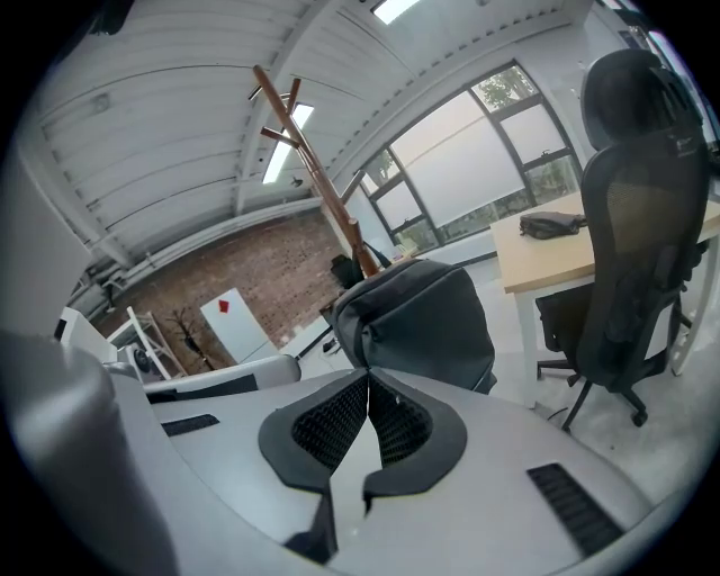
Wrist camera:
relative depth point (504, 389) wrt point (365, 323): 52 centimeters
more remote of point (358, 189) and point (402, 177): Point (358, 189)
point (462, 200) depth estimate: 231 centimeters
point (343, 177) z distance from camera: 303 centimeters
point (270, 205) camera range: 269 centimeters
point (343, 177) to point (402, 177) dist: 119 centimeters
